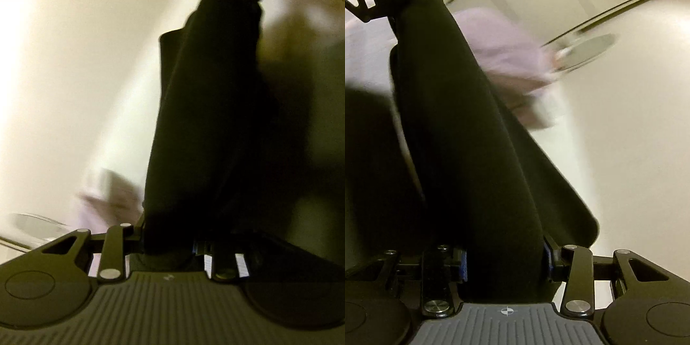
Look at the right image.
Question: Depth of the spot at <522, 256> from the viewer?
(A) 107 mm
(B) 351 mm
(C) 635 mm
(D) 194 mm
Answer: A

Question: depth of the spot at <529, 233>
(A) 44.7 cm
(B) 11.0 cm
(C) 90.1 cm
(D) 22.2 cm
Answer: B

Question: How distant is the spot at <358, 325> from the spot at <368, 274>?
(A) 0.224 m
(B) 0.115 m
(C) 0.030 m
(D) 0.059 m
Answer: C

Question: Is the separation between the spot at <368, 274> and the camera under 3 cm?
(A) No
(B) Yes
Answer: A

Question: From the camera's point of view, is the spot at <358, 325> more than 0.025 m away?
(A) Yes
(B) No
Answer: A

